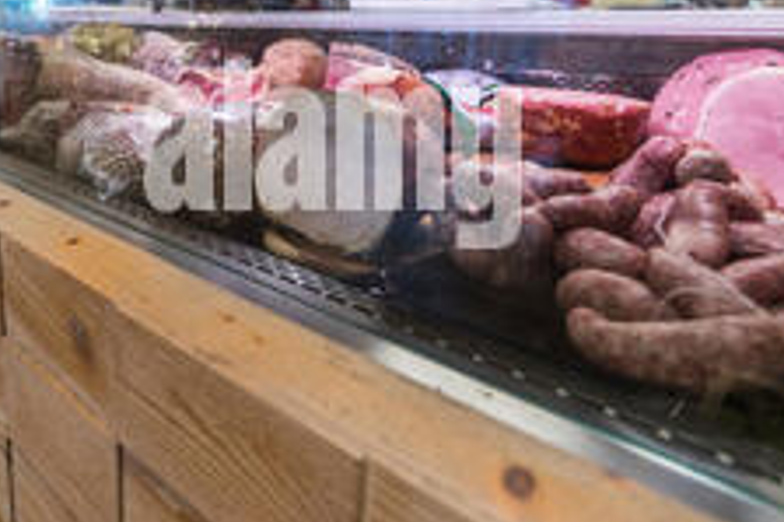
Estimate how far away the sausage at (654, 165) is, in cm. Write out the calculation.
Opposite edges: (610, 185), (688, 145)
True span ~ 8.1 cm
Apparent span = sqrt((688 - 610)**2 + (185 - 145)**2) = 88 px
Focal length ~ 650 px
Distance from the camera = focal length * true span / apparent span = 650 * 8.1 / 88 = 59.8 cm
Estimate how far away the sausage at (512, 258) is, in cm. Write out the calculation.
Opposite edges: (452, 252), (552, 252)
True span ~ 7.6 cm
Apparent span = 552 - 452 = 100 px
Distance from the camera = focal length * true span / apparent span = 650 * 7.6 / 100 = 49.4 cm
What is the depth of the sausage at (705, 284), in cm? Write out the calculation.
Opposite edges: (649, 250), (764, 313)
True span ~ 8.4 cm
Apparent span = sqrt((764 - 649)**2 + (313 - 250)**2) = 131 px
Distance from the camera = focal length * true span / apparent span = 650 * 8.4 / 131 = 41.7 cm
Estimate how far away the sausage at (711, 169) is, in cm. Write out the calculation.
Opposite edges: (675, 176), (739, 175)
True span ~ 5.6 cm
Apparent span = sqrt((739 - 675)**2 + (176 - 175)**2) = 64 px
Distance from the camera = focal length * true span / apparent span = 650 * 5.6 / 64 = 56.9 cm
